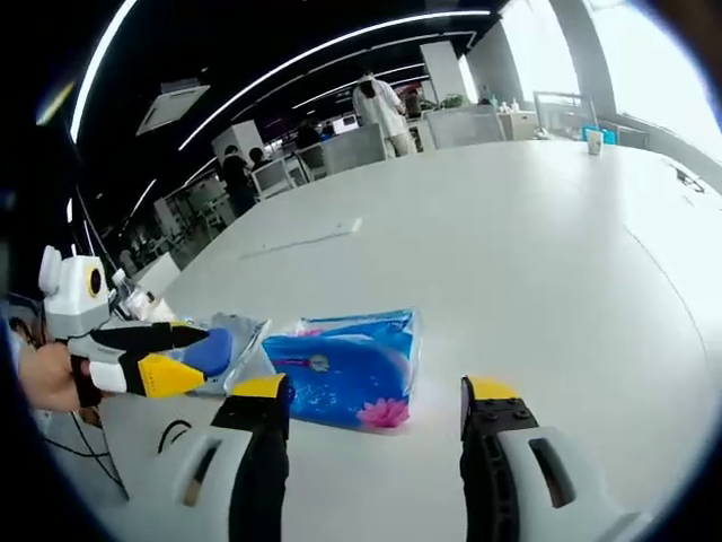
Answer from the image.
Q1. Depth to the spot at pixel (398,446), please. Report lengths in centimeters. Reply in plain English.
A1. I'd say 12.5 centimetres.

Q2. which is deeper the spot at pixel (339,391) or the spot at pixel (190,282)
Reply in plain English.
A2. The spot at pixel (190,282), I'd say.

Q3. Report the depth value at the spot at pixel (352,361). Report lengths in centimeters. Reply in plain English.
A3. About 16.7 centimetres.

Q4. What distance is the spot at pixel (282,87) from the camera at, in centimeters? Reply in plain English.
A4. The spot at pixel (282,87) sits about 365.3 centimetres away.

